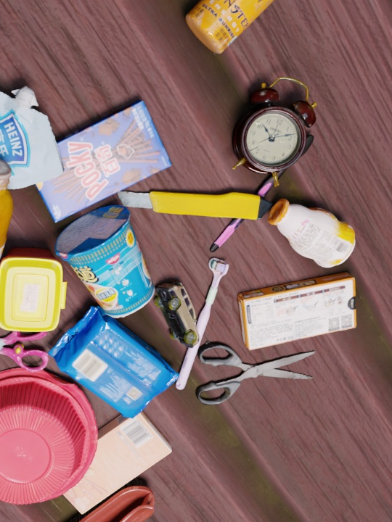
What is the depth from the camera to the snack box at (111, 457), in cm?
91.9
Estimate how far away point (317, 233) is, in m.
0.799
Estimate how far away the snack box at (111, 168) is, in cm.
78.7
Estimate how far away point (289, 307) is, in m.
0.872
